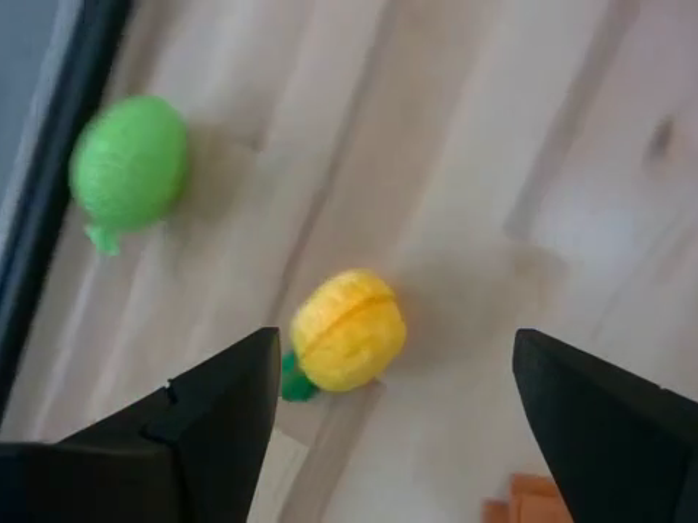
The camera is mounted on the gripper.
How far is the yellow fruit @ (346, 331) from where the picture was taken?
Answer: Estimated at 20.5cm.
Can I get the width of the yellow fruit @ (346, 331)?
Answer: About 5.5cm, judging by the image.
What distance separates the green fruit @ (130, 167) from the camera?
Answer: It's roughly 21.7cm from the lens.
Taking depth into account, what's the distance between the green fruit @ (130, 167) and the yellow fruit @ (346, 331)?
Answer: Straight line: 12.5cm.
